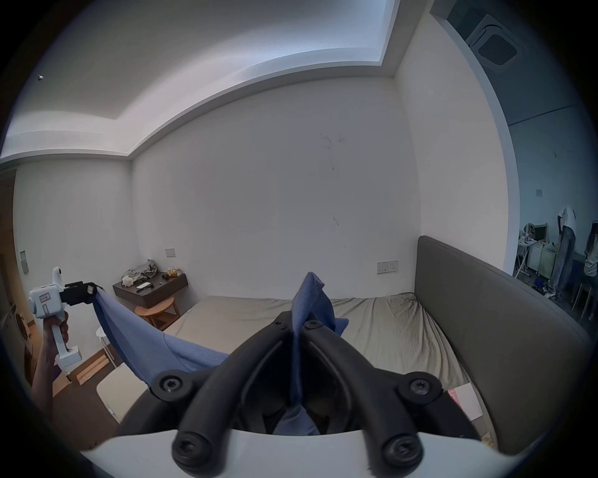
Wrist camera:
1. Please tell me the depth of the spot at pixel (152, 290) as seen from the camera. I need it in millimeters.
The depth is 1262 millimeters.
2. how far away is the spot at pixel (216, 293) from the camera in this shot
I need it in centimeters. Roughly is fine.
It's about 166 centimeters away.
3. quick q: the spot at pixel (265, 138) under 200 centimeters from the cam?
yes
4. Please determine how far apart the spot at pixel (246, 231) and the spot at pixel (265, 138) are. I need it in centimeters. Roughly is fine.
About 78 centimeters, straight-line.
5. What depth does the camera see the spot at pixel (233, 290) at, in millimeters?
Maybe 1600 millimeters.
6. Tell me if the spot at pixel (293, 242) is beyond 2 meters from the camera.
no
